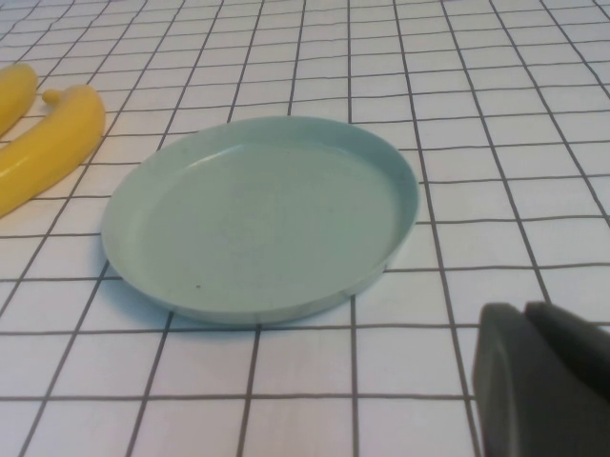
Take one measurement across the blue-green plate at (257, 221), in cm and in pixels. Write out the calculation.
Real size ≈ 18.7 cm
Edges: (105, 252), (418, 189)
Size in the image = √((418 - 105)² + (252 - 189)²) = 319 px
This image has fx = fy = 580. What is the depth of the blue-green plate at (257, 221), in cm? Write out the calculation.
Depth = focal length × real size / size in the image = 580 × 18.7 / 319 = 34.0 cm
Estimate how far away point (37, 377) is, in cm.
29.2
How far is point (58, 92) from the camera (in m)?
0.49
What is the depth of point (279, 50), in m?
0.55
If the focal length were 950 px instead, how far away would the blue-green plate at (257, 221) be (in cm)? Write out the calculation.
Depth = focal length × real size / size in the image = 950 × 18.7 / 319 = 55.7 cm
